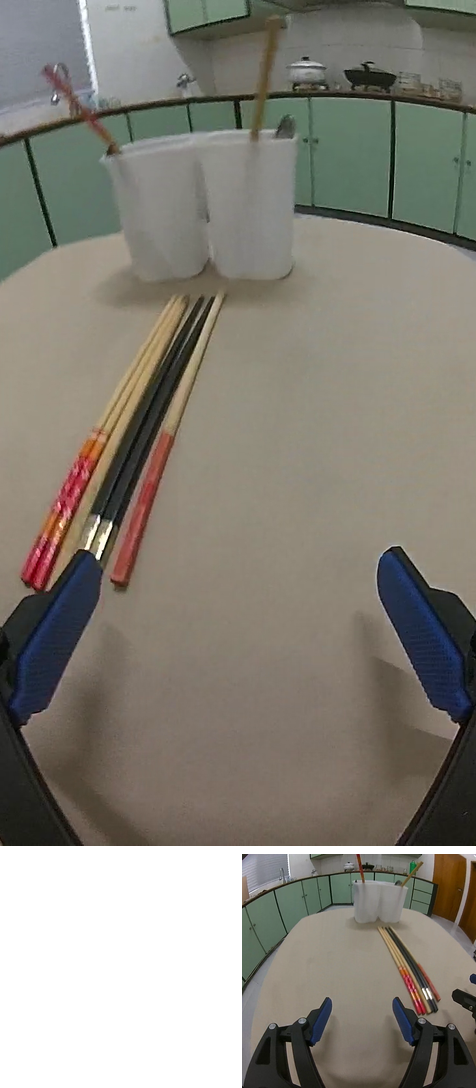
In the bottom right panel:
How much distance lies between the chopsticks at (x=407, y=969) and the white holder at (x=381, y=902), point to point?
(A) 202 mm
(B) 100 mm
(A) 202 mm
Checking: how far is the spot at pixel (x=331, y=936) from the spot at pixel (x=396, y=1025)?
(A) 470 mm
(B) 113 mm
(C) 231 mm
(C) 231 mm
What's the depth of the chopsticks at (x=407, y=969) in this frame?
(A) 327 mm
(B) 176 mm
(B) 176 mm
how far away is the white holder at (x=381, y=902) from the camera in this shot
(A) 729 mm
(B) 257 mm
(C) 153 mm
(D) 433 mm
(B) 257 mm
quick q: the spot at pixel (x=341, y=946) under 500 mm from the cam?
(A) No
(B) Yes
(B) Yes
